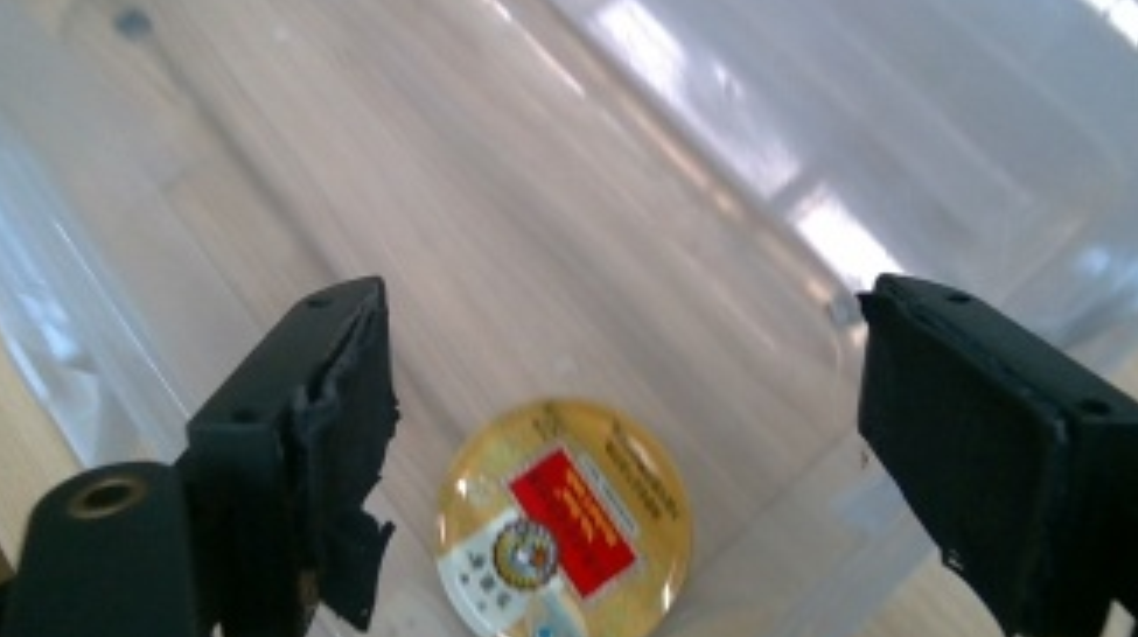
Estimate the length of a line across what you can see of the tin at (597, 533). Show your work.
Real span ≈ 6.6 cm
Endpoints: (439, 533), (691, 533)
Span in the image = 691 - 439 = 252 px
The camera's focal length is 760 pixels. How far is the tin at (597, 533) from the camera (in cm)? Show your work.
Distance from the camera = focal length · real span / span in the image = 760 · 6.6 / 252 = 19.9 cm
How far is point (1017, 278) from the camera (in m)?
0.244
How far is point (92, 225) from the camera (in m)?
0.260
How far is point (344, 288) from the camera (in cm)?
10.0
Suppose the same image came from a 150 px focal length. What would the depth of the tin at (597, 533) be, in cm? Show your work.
Distance from the camera = focal length · real span / span in the image = 150 · 6.6 / 252 = 3.9 cm
